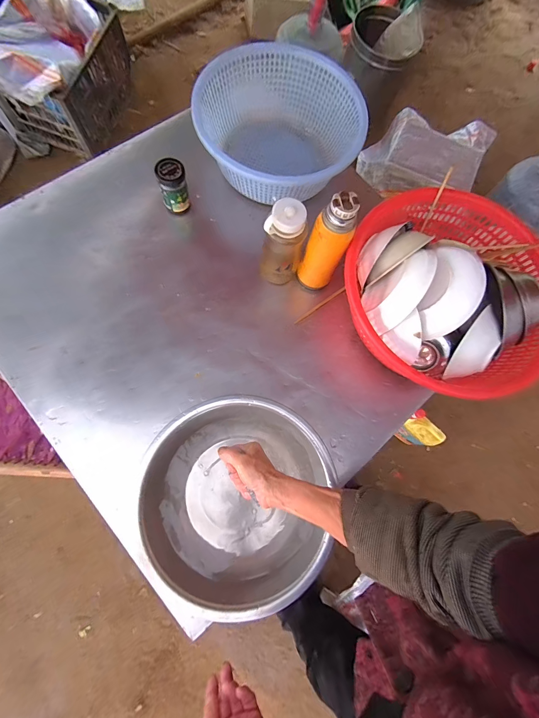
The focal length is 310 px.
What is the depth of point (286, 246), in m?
0.623
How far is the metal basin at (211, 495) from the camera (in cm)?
57.1
